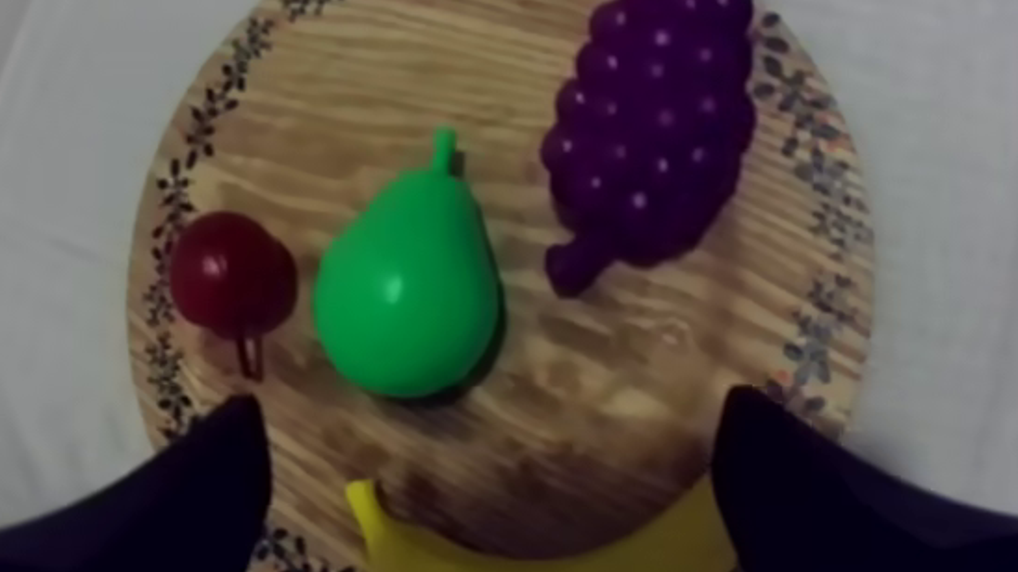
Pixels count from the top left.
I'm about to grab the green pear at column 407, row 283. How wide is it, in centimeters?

6.7 cm.

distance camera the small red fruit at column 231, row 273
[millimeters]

275 mm.

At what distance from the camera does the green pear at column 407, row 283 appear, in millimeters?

235 mm.

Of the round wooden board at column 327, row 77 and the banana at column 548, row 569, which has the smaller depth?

The banana.

